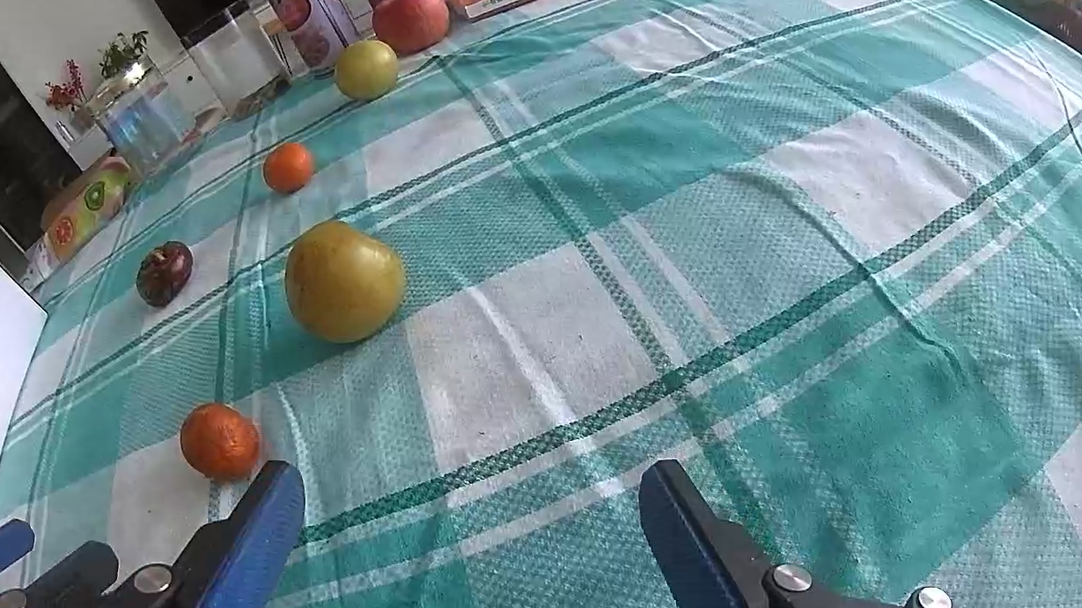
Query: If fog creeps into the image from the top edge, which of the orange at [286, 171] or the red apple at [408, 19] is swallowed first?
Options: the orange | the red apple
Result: the red apple
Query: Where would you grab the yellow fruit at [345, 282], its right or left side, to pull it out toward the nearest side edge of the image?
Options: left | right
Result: left
